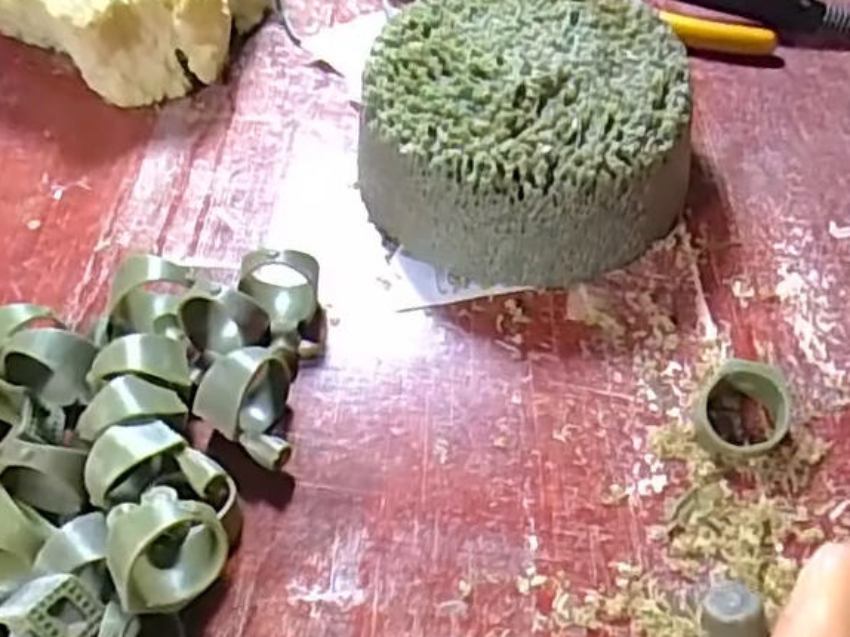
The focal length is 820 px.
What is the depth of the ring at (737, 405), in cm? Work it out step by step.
Endpoints: (742, 359), (742, 462)
Physical size ≈ 2.9 cm
Apparent size = 462 − 359 = 103 px
Depth = focal length × physical size / apparent size = 820 × 2.9 / 103 = 23.1 cm
